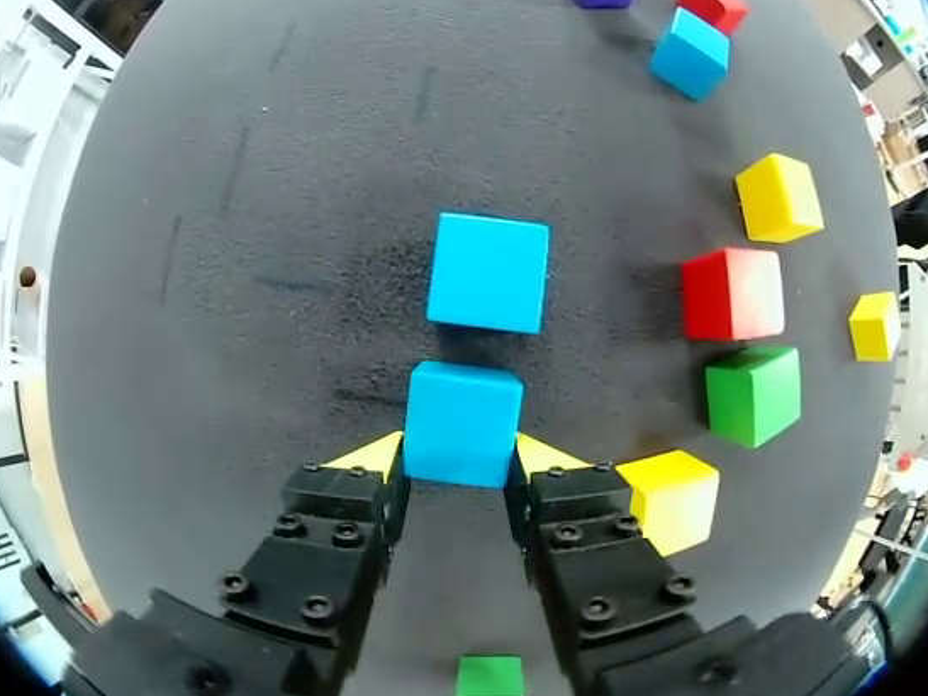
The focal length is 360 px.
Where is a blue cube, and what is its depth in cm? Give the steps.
Position in the image: (464, 421)
Edges: (406, 418), (515, 433)
Size in the image = sqrt((515 - 406)**2 + (433 - 418)**2) = 110 px
True size ~ 3.0 cm
Distance from the camera = focal length * true size / size in the image = 360 * 3.0 / 110 = 9.8 cm
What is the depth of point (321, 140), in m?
0.134
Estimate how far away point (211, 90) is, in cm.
14.1
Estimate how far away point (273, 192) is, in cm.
13.3
